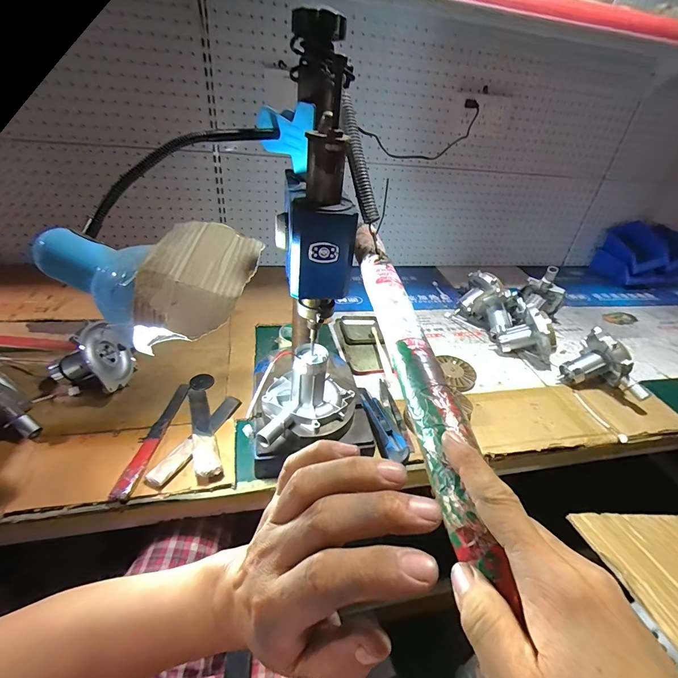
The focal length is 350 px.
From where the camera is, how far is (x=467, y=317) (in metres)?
0.950

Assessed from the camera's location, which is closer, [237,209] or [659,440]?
[659,440]

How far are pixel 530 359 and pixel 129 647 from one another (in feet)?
2.748

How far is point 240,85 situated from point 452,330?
0.799 meters

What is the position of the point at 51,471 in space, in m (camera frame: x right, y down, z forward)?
(-0.420, 0.193, 0.514)

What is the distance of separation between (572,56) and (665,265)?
2.390 feet

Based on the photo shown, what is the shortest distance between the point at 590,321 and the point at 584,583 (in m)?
1.056

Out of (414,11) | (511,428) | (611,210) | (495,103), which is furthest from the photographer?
(611,210)

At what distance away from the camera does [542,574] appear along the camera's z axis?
0.494 feet

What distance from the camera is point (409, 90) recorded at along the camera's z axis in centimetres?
89.9

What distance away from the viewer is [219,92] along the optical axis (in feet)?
2.846

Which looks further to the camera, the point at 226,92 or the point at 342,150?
the point at 226,92

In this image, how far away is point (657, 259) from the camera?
3.777ft

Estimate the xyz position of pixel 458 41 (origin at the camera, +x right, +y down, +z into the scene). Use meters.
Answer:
(0.290, -0.721, 0.852)

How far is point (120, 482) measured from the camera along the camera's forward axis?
47.9 cm

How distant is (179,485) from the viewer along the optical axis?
1.610 ft

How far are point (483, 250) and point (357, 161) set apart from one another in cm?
98.2

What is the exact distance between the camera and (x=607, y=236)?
1.241 m

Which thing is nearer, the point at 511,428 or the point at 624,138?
the point at 511,428

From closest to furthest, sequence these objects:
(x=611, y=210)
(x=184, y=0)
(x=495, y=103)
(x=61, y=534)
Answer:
(x=61, y=534) < (x=184, y=0) < (x=495, y=103) < (x=611, y=210)

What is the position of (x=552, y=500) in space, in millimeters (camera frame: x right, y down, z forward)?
(417, 315, 687)

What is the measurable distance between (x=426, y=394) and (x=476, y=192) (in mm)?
1047

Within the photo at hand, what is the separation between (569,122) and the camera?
1023 mm
